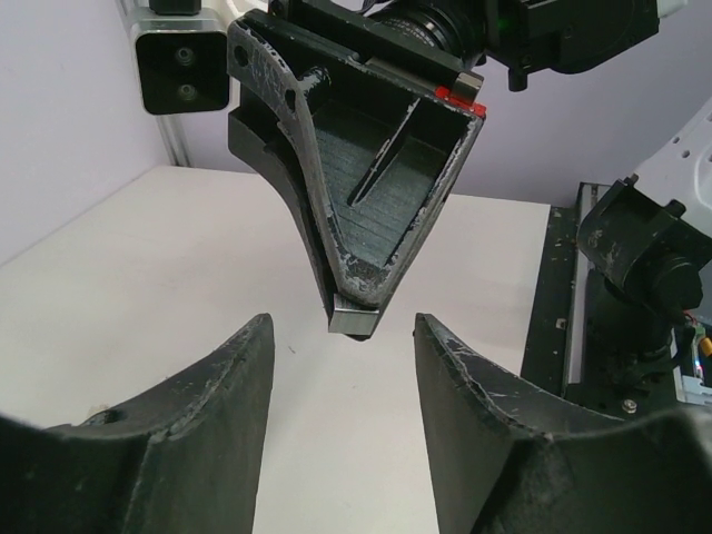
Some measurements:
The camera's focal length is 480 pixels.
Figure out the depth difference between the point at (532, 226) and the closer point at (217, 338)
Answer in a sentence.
The distance from the camera to the point at (532, 226) exceeds that to the point at (217, 338) by 0.119 m.
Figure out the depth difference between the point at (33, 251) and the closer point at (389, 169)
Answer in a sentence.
The distance from the camera to the point at (33, 251) exceeds that to the point at (389, 169) by 0.520 m.
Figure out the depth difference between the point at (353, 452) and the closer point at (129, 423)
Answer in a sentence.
The distance from the camera to the point at (353, 452) exceeds that to the point at (129, 423) by 0.317 m.
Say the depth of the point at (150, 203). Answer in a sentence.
Judging by eye, the point at (150, 203) is 0.778 m from the camera.
